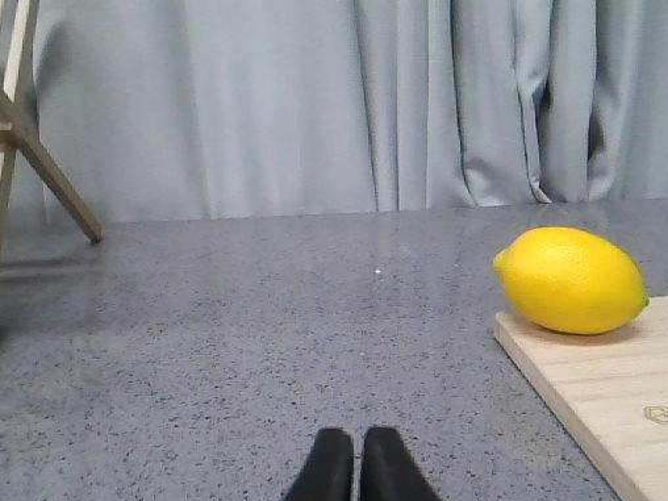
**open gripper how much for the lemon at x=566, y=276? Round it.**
around 8 centimetres

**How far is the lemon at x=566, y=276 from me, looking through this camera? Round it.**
around 38 centimetres

